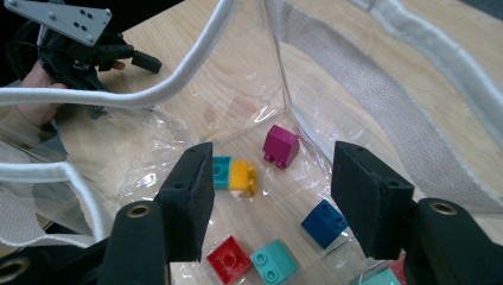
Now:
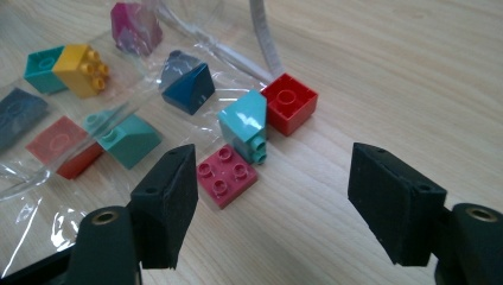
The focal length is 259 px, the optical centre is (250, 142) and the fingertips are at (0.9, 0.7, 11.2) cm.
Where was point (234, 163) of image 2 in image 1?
out of view
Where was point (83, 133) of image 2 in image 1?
[247, 259]
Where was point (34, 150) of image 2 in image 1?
[213, 263]
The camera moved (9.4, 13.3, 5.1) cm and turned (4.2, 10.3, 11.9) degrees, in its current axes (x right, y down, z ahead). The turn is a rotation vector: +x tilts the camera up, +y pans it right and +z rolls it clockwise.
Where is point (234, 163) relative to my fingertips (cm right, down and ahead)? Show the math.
Same point in image 1: out of view, so can't triangulate
Estimated depth ≈ 16.6 cm
Right of the camera = (x − centre x) × depth / focal length = (234 − 250) × 16.6 / 259 = -1.0 cm
Down from the camera = (y − centre y) × depth / focal length = (163 − 142) × 16.6 / 259 = 1.3 cm
From the fingertips = (right, down, depth) − fingertips = (-1.0, 1.3, 16.6) − (0.9, 0.7, 11.2) = (-1.9, 0.6, 5.4) cm
If I closed now, would that point be between the fingertips? no
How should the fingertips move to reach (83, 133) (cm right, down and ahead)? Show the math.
Same point in image 1: (247, 259)
Lens distortion: small
With the camera's turn undone = (247, 259) rotated by (-4.2, -10.3, -11.9) degrees = (227, 287)
Shift in y = 287 − 133 = 154 px
Pixels from centre = 287 − 142 = 145 px
Depth = (focal length × move down − pixels from centre × move ahead) / shift = (259 × 13.3 − 145 × 5.1) / 154 = (3444.7 − 739.5) / 154 = 2705.2 / 154 = 17.6 cm
Right of the camera = (x − centre x) × depth / focal length = (83 − 250) × 17.6 / 259 = -11.3 cm
Down from the camera = (y − centre y) × depth / focal length = (133 − 142) × 17.6 / 259 = -0.6 cm
From the fingertips = (right, down, depth) − fingertips = (-11.3, -0.6, 17.6) − (0.9, 0.7, 11.2) = (-12.2, -1.3, 6.4) cm
If I closed now, would that point be between the fingertips? no
